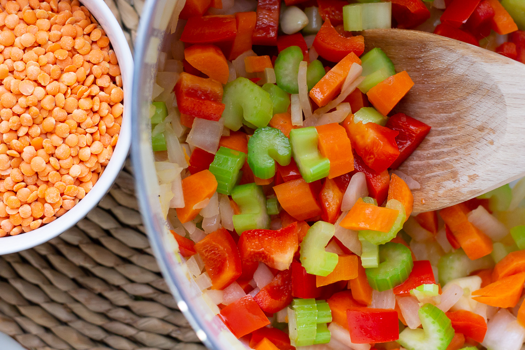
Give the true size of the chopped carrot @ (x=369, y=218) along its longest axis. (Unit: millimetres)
19 millimetres

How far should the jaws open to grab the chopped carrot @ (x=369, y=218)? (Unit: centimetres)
0.9 centimetres

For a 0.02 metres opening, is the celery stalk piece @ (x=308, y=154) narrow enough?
Yes

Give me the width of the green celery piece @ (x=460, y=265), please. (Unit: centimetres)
1.1 centimetres

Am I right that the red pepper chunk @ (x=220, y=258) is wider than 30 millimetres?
No

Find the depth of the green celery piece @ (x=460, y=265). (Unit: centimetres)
23.6 centimetres

